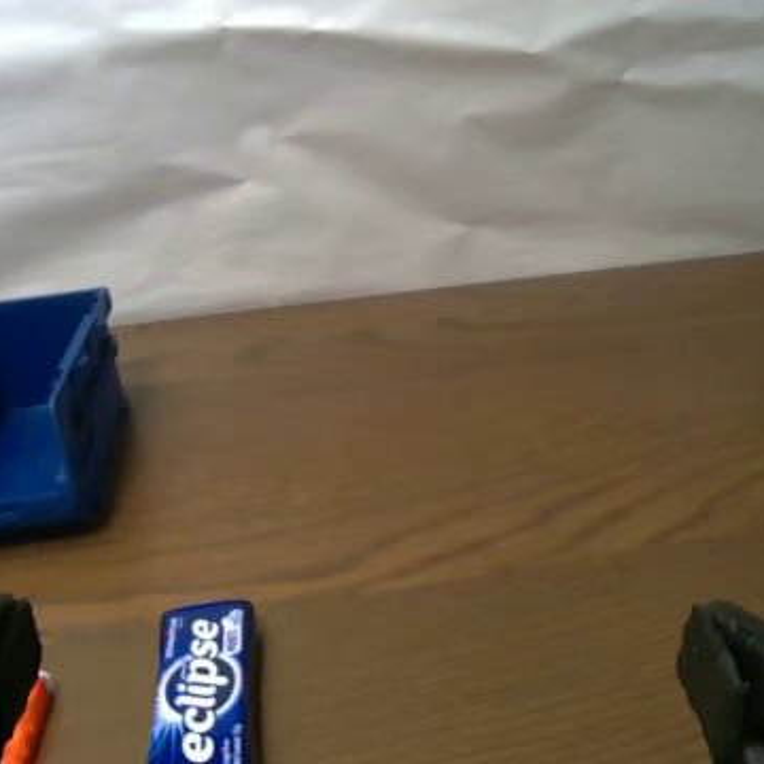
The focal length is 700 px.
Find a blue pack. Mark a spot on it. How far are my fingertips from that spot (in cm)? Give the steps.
Where the fingertips would meet: pixel (367, 602), depth ≈ 9.9 cm
Blue pack: pixel (206, 728), depth ≈ 24.7 cm
Ahead = object depth − fingertip depth = 24.7 − 9.9 = 14.8 cm
Right of the fingertips ≈ -5.7 cm
Down from the fingertips ≈ 9.1 cm
Distance = √(ahead² + right² + down²) = √(14.8² + (-5.7)² + 9.1²) = 18.3 cm
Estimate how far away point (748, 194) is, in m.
0.630
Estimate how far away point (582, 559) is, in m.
0.336
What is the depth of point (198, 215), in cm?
56.5
